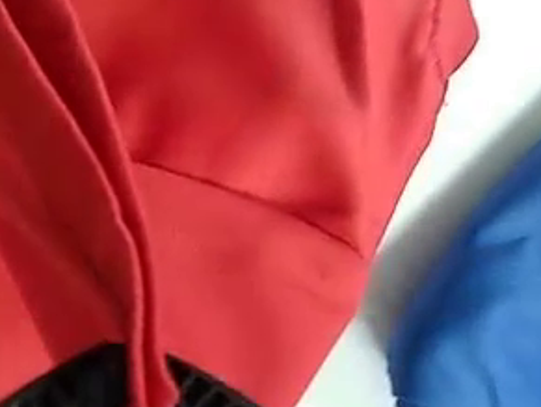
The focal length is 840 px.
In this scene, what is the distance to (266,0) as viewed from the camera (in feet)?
0.701

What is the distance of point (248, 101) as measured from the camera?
213mm

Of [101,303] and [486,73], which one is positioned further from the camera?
[486,73]

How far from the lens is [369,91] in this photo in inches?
8.59

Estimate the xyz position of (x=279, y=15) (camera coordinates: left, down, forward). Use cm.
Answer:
(-0.2, -4.7, 21.4)

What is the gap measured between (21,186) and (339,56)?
0.358ft

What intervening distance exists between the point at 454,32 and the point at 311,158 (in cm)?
5.6

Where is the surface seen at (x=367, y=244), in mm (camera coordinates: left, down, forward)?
(-25, 11, 222)

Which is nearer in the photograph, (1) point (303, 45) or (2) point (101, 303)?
(2) point (101, 303)

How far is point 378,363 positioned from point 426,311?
0.027 metres

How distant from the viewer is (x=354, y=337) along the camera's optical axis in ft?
0.769

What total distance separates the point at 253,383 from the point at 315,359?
0.058 ft

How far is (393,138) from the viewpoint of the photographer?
22.7 cm

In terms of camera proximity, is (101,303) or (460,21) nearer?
(101,303)

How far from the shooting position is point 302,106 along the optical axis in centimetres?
21.4

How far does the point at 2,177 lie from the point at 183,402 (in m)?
0.048

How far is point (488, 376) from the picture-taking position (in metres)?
0.211

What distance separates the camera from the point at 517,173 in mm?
236

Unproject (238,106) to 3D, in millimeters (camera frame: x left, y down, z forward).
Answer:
(8, -24, 213)

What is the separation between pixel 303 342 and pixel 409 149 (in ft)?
0.198

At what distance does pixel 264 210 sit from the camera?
216mm
